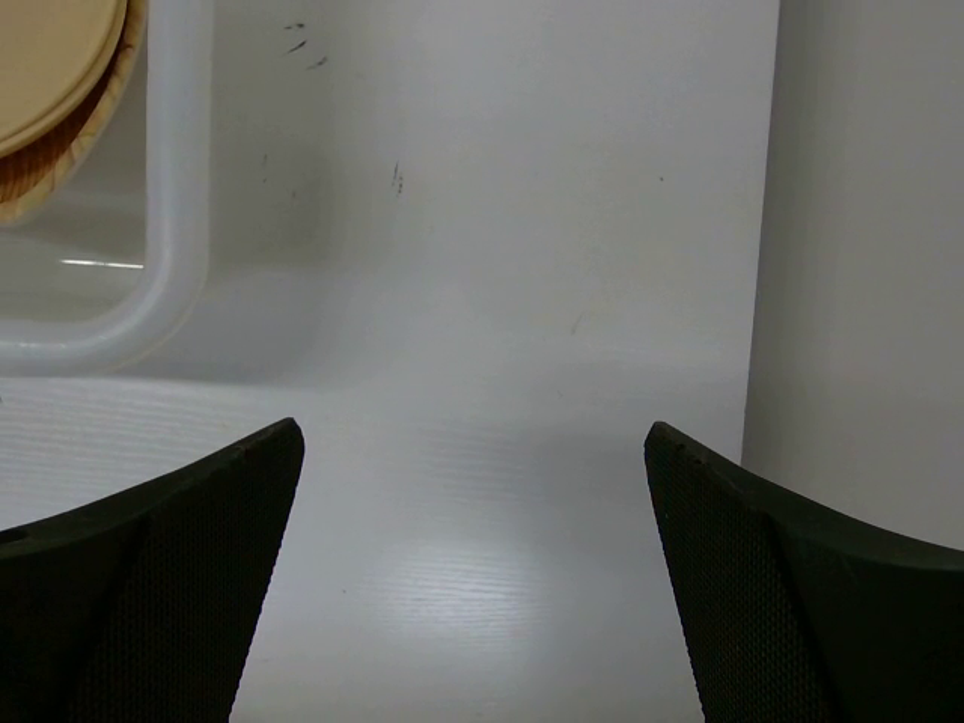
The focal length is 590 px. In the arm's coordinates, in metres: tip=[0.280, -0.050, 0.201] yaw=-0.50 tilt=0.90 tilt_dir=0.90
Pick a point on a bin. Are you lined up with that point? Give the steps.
Bin: pixel (173, 181)
Where the gripper would land if it went straight down: (419, 396)
Offset right in the image ≈ -0.089 m
Offset up in the image ≈ 0.077 m
Image right, in the arm's axes = (cos(yaw), sin(yaw)) = (cos(-0.50), sin(-0.50)) = (0.878, -0.479)
Image up, in the arm's axes = (-sin(yaw), cos(yaw)) = (0.479, 0.878)
Move = offset right × image right + offset up × image up = -0.089 × (0.878, -0.479) + 0.077 × (0.479, 0.878) = (-0.041, 0.110) m
Goal = tip + move = (0.280, -0.050) + (-0.041, 0.110) = (0.239, 0.060) m
Distance to move = √((-0.041)² + 0.110²) = 0.117 m
Lined up (within 0.02 m)? 0.117 ≥ 0.02, so no
